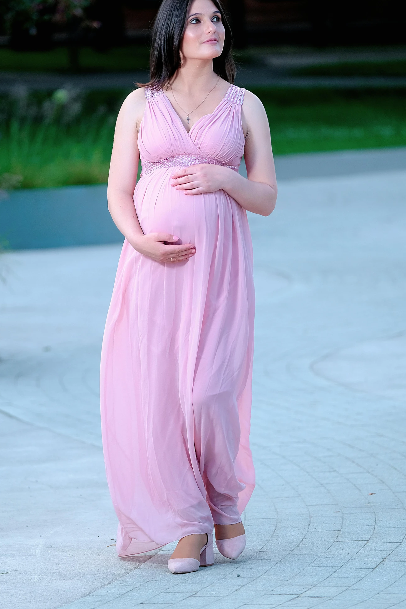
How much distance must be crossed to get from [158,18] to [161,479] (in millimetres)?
1688

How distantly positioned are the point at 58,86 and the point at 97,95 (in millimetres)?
2259

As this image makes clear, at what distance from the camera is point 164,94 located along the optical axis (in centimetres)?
785

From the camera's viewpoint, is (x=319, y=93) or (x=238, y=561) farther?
(x=319, y=93)

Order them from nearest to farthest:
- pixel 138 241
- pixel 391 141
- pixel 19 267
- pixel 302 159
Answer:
pixel 138 241 < pixel 19 267 < pixel 302 159 < pixel 391 141

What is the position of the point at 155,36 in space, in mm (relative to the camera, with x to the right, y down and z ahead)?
(-176, -985, 7854)

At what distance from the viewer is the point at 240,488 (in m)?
7.86

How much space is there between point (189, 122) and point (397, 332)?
327 inches

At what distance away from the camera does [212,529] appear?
7732 millimetres

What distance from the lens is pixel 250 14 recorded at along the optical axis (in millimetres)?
67005

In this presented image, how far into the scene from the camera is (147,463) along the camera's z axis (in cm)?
778

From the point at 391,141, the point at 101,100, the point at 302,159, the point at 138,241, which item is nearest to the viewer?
the point at 138,241

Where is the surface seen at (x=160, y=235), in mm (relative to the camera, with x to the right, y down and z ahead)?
(-149, -243, 7526)

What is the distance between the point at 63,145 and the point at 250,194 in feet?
73.3

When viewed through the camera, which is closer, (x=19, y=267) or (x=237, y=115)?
(x=237, y=115)

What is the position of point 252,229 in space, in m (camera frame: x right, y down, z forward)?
(0.63, -0.95, 27.07)

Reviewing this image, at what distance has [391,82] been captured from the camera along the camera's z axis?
63441 mm

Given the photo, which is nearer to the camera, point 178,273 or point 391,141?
point 178,273

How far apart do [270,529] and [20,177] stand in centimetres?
1274

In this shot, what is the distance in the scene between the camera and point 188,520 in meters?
7.63

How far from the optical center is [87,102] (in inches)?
2237

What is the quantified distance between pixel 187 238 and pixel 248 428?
89cm

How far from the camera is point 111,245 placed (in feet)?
82.9
